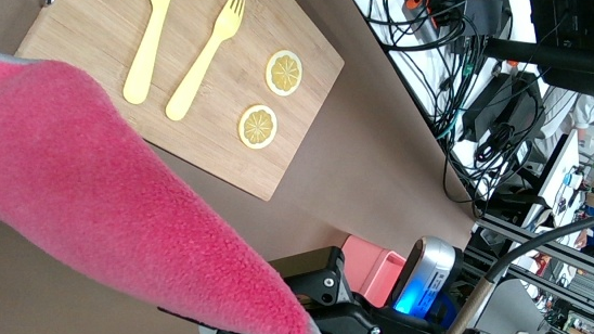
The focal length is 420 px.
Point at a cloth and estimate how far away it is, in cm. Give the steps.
Pixel: (129, 230)
Edges: (90, 277), (187, 185)
Apparent size = √((187 − 90)² + (277 − 185)²) = 134 px
True size ≈ 5.0 cm
Distance = focal length × true size / apparent size = 420 × 5.0 / 134 = 15.7 cm
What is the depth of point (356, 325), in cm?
22.7
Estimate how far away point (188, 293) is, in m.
0.147
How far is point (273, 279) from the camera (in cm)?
15.2
